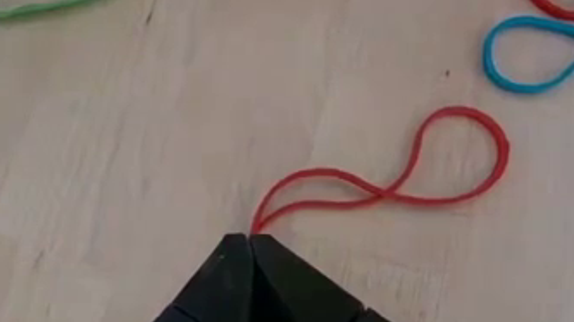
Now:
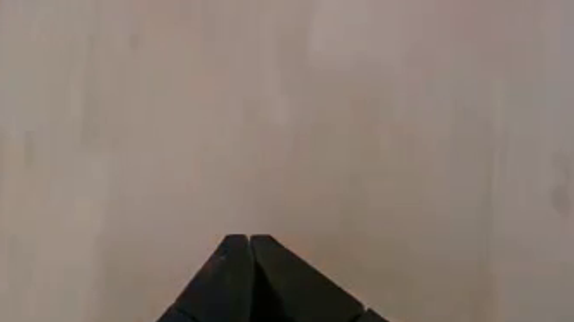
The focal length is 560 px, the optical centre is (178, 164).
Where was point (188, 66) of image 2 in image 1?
[189, 216]
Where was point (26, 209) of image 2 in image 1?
[25, 318]
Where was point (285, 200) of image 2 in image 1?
out of view
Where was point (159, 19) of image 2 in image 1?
[169, 170]
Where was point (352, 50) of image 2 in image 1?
[326, 229]
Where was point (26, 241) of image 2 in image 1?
out of view
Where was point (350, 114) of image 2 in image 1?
hidden
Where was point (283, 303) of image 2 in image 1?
on the gripper
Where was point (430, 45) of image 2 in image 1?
[387, 237]
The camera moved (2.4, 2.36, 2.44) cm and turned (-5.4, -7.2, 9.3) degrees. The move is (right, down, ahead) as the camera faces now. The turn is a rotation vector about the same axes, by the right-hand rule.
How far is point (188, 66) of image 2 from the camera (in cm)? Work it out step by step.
Same point in image 1: (189, 216)
Lens distortion: small
Corrected for the turn = (189, 216) rotated by (5.4, 7.2, -9.3) degrees = (264, 155)
Disparity in y = 155 - 66 = 89 px
Pixels from centre = 155 - 164 = -9 px
Depth = (focal length × move down - pixels from centre × move ahead) / disparity = (560 × 2.36 - (-9) × 2.44) / 89 = (1321.6 - (-21.96)) / 89 = 1343.56 / 89 = 15.1 cm
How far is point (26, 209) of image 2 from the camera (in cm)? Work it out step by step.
Same point in image 1: (25, 318)
Lens distortion: small
Corrected for the turn = (25, 318) rotated by (5.4, 7.2, -9.3) degrees = (122, 276)
Disparity in x = 122 - 26 = 96 px
Pixels from centre = 122 - 178 = -56 px
Depth = (focal length × move right - pixels from centre × move ahead) / disparity = (560 × 2.4 - (-56) × 2.44) / 96 = (1344 - (-136.64)) / 96 = 1480.64 / 96 = 15.4 cm
